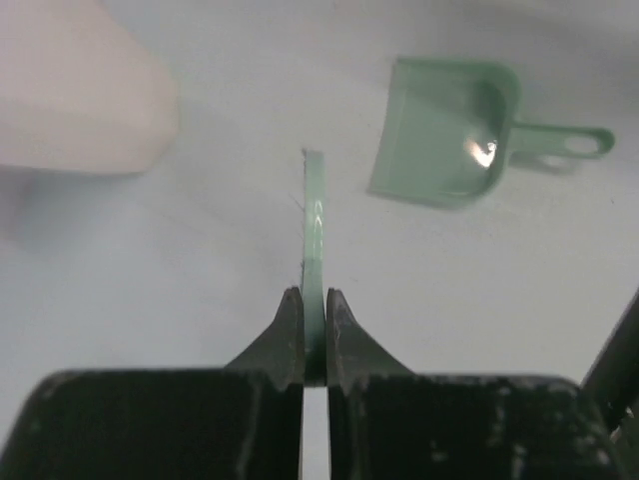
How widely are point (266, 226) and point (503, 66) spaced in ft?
0.97

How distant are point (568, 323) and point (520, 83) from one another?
9.29 inches

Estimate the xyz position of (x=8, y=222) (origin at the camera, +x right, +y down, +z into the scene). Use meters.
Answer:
(-0.432, -0.028, 0.530)

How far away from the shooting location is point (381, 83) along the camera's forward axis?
0.41 meters

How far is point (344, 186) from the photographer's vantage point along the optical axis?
422 millimetres

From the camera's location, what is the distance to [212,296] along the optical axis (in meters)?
0.46

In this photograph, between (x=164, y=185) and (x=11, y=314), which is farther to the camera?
(x=11, y=314)

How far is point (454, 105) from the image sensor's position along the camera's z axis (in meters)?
0.39

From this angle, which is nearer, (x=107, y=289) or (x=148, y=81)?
(x=148, y=81)

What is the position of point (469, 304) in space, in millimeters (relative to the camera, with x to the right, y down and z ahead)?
(147, 61, 389)

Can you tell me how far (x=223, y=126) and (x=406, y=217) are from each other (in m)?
0.24

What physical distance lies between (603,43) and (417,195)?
0.22 metres

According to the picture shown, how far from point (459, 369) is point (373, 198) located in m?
0.20

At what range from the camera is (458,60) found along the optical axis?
1.289 ft

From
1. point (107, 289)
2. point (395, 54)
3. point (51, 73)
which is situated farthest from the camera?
point (107, 289)

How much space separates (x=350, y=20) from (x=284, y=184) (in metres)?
0.19

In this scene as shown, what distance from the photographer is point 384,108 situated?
1.350 feet

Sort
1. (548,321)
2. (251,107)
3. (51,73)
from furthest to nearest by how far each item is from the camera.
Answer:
(251,107), (548,321), (51,73)

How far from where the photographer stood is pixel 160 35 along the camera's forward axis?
0.48 metres

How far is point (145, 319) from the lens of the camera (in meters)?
0.48

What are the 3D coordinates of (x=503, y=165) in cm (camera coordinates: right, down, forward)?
(17.8, -7.6, 38.2)

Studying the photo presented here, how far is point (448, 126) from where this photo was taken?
1.297 feet

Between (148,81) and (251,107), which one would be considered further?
(251,107)
